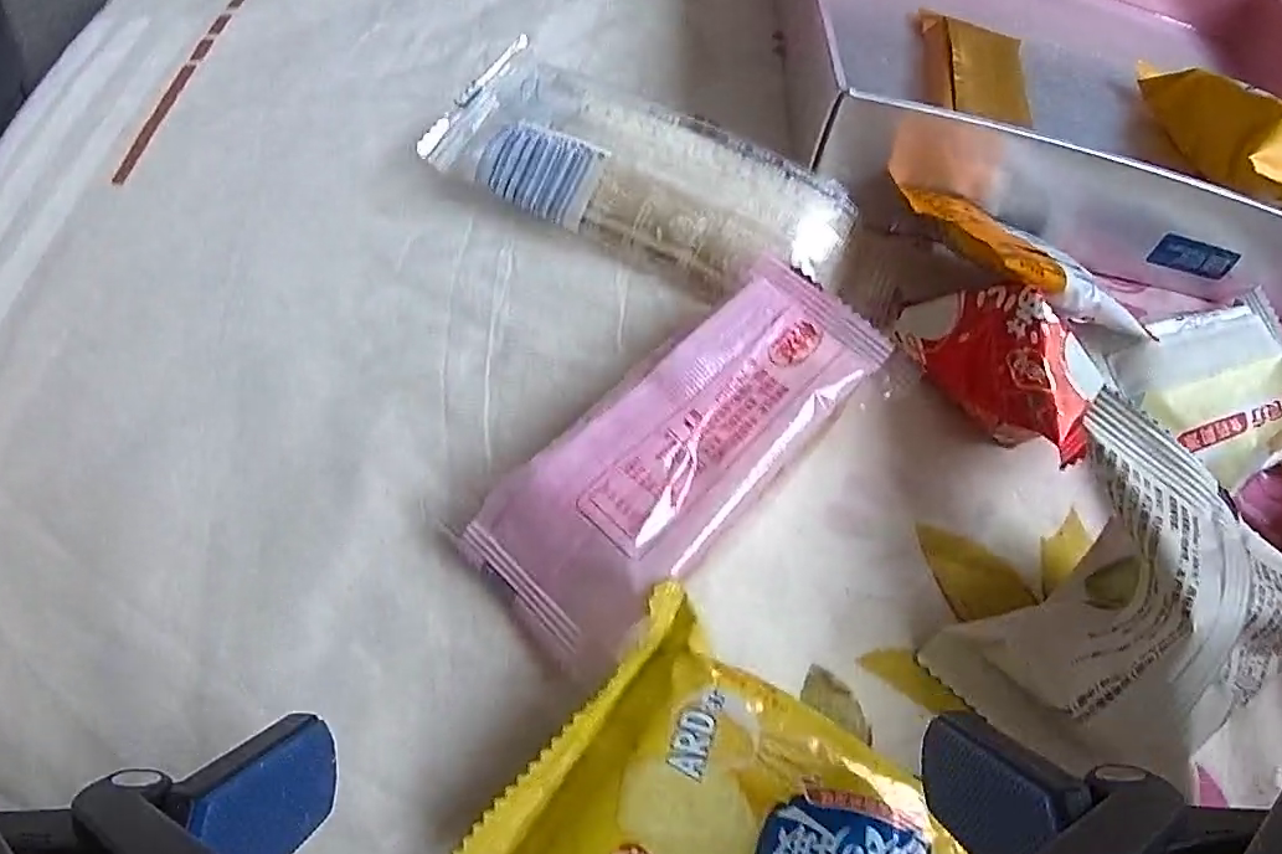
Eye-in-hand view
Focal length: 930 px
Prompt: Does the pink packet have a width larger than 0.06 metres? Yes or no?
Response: no

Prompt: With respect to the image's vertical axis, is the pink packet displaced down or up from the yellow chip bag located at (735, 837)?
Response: up

